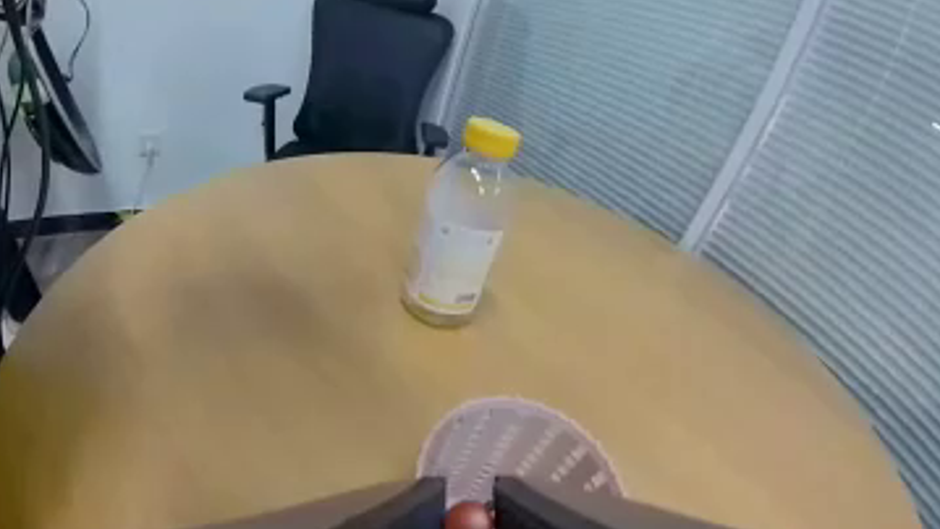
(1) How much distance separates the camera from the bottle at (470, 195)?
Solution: 29.1 centimeters
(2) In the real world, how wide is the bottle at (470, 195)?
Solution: 6.3 centimeters
